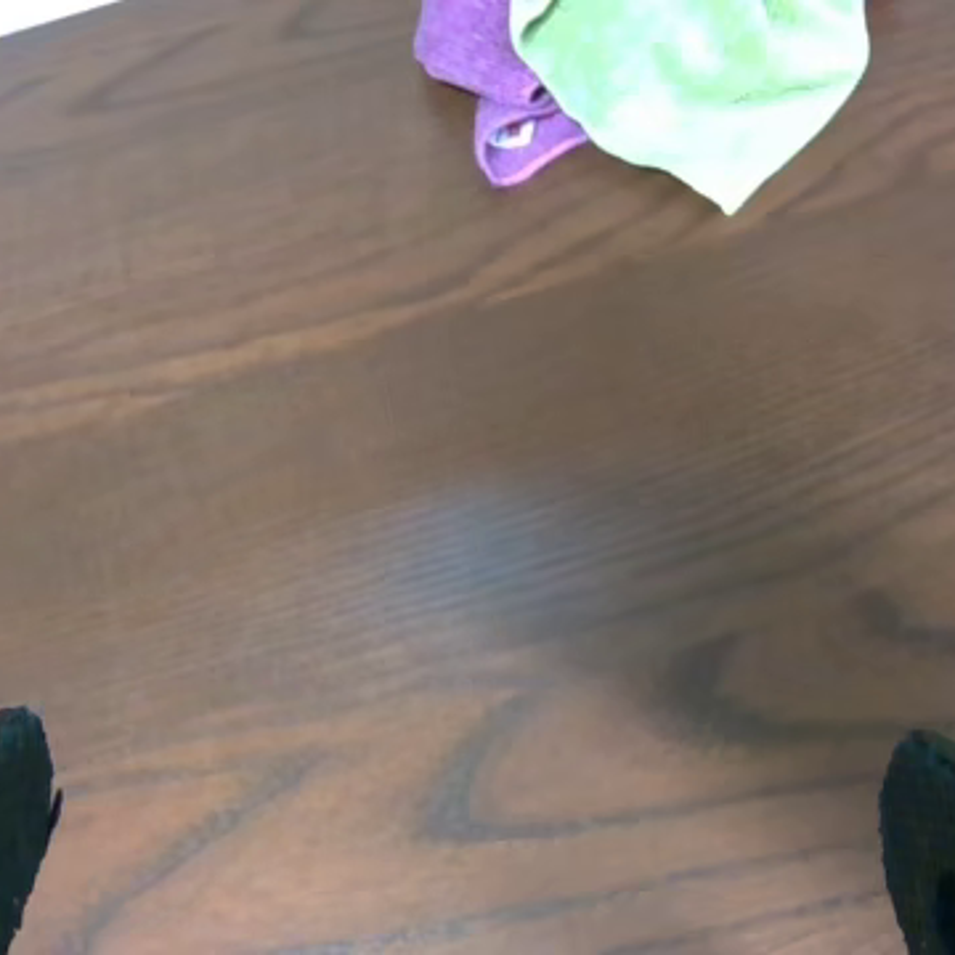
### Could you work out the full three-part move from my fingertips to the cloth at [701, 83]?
Right by 11.5 centimetres, up by 7.1 centimetres and forward by 39.0 centimetres.

